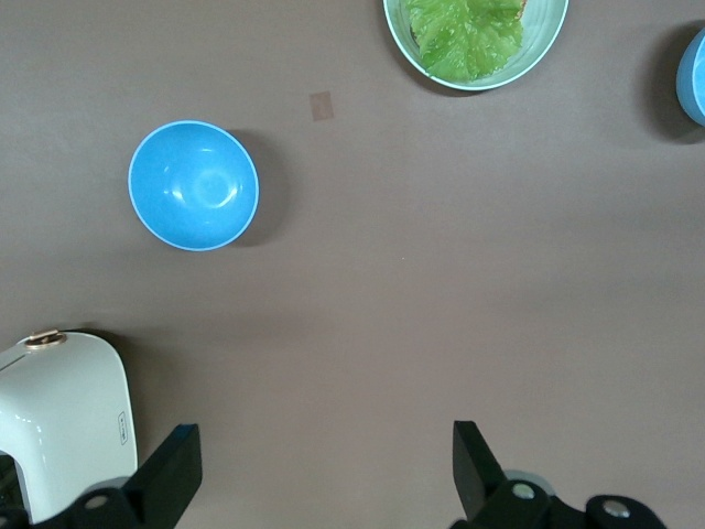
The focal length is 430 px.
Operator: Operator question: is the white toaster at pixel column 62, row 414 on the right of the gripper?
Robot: no
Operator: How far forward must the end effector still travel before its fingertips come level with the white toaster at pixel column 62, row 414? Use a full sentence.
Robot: The axial distance from the jaws to the white toaster at pixel column 62, row 414 is 24.0 centimeters.
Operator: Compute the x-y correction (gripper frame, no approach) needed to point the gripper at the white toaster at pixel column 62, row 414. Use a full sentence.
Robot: To line the gripper up with the white toaster at pixel column 62, row 414 in its own frame, it should move 27.7 centimeters to the left and 10.1 centimeters down.
